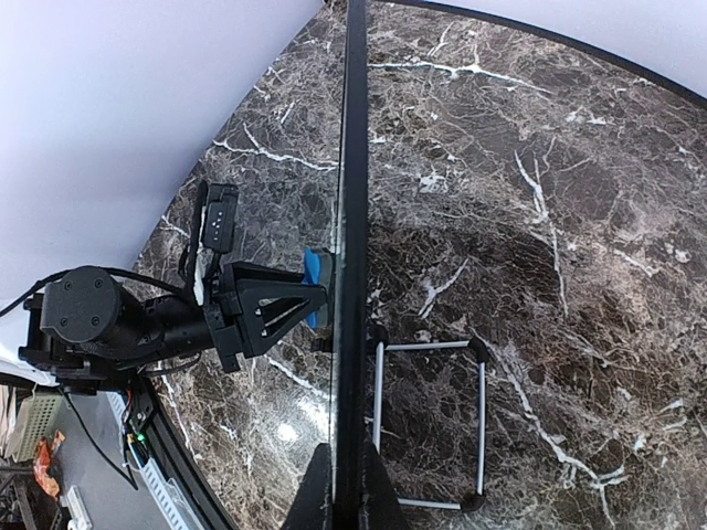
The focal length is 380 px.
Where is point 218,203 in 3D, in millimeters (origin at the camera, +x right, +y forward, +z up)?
(-96, 278, 48)

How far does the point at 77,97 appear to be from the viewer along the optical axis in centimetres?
44.6

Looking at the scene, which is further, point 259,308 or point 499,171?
point 499,171

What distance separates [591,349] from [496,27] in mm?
400

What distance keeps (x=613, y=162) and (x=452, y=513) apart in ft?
1.18

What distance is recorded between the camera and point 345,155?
0.293 ft

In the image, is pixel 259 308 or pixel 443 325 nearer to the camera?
pixel 259 308

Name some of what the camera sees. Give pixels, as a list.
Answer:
- white wire stand (482, 420)

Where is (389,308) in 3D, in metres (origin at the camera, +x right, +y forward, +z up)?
(0.045, 0.369, -0.042)

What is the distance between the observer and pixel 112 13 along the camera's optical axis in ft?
1.34

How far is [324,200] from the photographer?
1.463 ft

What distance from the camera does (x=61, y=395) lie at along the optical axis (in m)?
0.68

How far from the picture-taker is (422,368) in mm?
336

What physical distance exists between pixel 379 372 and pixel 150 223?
0.54m

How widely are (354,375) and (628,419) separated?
0.983ft

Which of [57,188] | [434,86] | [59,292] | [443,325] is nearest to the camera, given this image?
[59,292]

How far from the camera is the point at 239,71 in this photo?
2.001 ft

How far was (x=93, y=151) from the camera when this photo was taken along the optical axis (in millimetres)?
511
